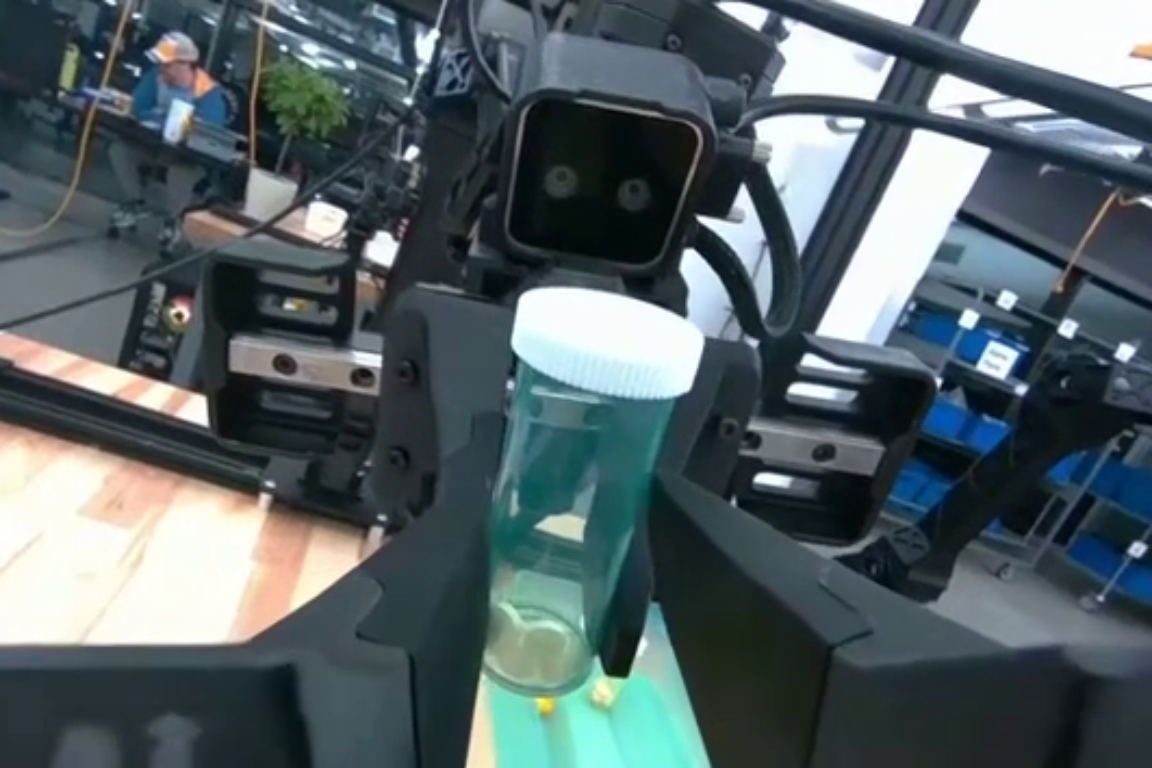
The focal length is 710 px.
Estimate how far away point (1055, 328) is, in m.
4.37
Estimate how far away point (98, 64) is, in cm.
349.6
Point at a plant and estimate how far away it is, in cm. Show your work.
Position in the image: (309, 107)
Endpoints: (273, 116), (346, 102)
Span in pixels = √((346 - 273)² + (116 - 102)²) = 74 px
True span ≈ 21.1 cm
Depth = focal length · true span / span in pixels = 710 · 21.1 / 74 = 202.4 cm
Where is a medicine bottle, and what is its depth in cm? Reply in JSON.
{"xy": [608, 352], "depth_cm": 9.1}
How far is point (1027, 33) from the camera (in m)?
2.85
